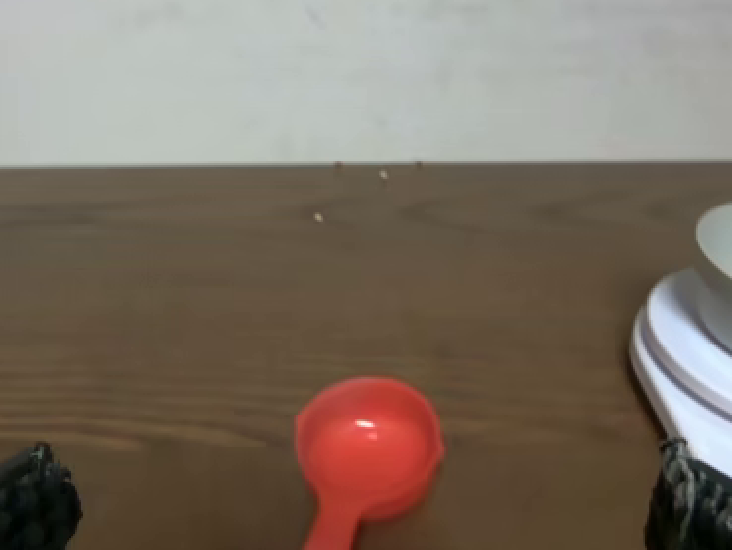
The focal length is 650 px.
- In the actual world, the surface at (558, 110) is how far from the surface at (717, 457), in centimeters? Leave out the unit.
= 38.6
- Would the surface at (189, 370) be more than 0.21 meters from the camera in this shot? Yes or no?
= Yes.
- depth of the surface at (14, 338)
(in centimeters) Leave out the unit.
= 39.1
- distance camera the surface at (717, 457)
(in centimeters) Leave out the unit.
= 28.2
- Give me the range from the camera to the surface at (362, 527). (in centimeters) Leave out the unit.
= 28.1
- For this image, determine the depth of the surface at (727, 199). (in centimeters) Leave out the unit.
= 54.9
